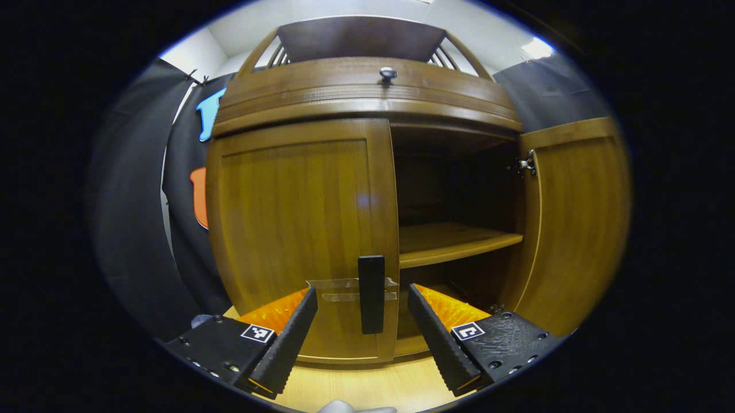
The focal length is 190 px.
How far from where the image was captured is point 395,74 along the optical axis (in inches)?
7.42

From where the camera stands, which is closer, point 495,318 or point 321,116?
point 495,318

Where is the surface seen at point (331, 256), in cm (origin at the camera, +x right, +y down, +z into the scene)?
(-4.3, 6.5, 21.2)

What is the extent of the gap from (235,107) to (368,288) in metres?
0.34

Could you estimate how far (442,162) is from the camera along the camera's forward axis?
546 millimetres

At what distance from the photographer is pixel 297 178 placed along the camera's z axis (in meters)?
0.20

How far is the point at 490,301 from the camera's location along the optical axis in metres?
0.31

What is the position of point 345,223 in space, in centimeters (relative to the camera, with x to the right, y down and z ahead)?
(-2.4, 2.1, 21.1)

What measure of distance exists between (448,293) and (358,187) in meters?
0.49

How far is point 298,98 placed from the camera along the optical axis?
0.623ft

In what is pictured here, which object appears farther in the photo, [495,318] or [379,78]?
[379,78]

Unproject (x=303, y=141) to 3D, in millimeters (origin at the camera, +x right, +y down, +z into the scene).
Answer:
(-75, -91, 198)

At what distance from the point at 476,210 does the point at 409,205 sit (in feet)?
0.67

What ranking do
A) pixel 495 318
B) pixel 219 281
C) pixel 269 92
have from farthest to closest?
pixel 219 281 → pixel 269 92 → pixel 495 318

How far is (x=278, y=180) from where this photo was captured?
198 millimetres

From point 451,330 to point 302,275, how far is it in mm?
190

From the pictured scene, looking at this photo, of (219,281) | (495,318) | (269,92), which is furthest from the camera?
(219,281)

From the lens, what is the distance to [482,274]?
14.38 inches

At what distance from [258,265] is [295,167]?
0.503 feet

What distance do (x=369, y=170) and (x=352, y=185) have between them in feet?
0.09

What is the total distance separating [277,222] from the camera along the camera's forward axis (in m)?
0.20

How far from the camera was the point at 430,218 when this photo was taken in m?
0.55
